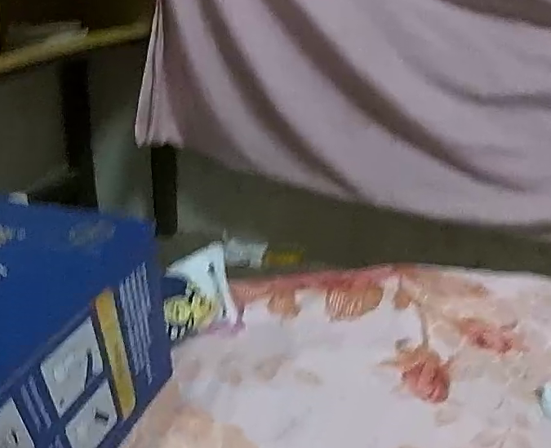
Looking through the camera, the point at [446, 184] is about 99 centimetres away.
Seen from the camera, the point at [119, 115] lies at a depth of 132 centimetres.
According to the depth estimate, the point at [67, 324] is 14 centimetres from the camera.
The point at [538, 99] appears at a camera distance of 89 centimetres.
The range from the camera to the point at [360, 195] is 105 centimetres.
